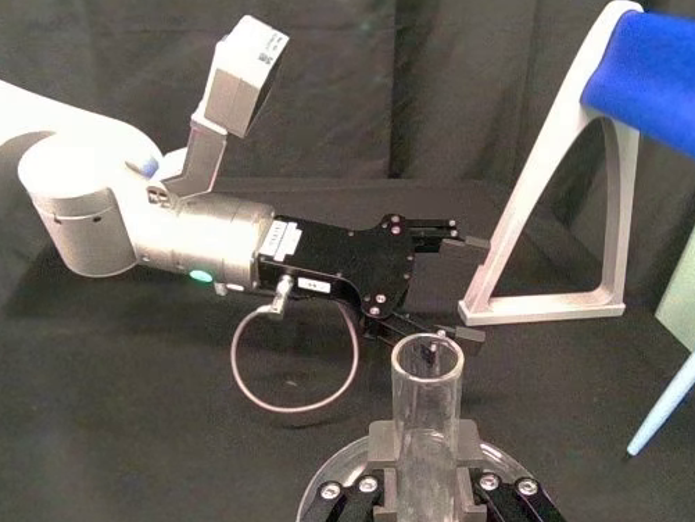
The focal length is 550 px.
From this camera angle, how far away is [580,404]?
41.6 cm

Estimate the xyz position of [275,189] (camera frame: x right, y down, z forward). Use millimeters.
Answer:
(-96, -97, 749)

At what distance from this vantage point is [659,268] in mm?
849

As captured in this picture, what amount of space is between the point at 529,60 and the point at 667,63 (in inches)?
16.88

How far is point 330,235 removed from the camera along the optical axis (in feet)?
1.191

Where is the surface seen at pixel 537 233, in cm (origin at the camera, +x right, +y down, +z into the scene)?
(23.6, -3.4, 66.5)

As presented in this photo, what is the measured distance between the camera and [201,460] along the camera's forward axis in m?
0.355

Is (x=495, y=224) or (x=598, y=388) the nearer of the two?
(x=598, y=388)

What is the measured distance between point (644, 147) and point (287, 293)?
0.663 meters

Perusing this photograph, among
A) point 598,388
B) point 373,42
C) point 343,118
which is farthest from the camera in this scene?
point 343,118

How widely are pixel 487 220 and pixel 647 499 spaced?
1.340ft

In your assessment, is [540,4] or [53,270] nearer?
[53,270]

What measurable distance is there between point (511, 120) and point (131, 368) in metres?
0.600

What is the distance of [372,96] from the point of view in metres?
0.736

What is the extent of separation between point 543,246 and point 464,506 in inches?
21.73

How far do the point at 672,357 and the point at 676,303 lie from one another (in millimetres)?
461

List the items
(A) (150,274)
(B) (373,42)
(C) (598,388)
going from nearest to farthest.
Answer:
(C) (598,388) → (A) (150,274) → (B) (373,42)

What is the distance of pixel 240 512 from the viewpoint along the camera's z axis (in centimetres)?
32.4

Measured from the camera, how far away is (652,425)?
276 millimetres

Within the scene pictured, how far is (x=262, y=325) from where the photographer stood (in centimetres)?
47.5

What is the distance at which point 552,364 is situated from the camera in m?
0.455

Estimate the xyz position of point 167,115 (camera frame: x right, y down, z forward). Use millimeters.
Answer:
(-241, -195, 749)

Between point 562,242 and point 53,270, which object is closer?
point 53,270
